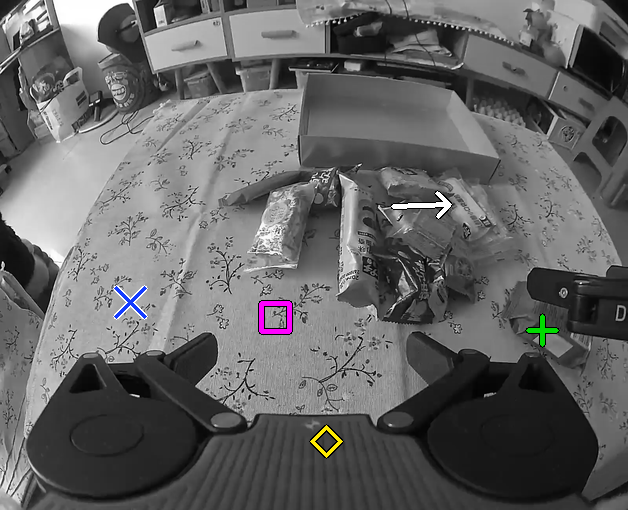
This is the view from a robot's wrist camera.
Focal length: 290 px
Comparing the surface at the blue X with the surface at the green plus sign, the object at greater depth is the surface at the blue X.
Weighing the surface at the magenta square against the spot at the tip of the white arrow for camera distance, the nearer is the surface at the magenta square.
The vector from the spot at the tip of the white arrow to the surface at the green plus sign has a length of 158 mm.
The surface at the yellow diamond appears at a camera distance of 54 mm.
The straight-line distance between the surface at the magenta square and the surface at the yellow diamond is 188 mm.
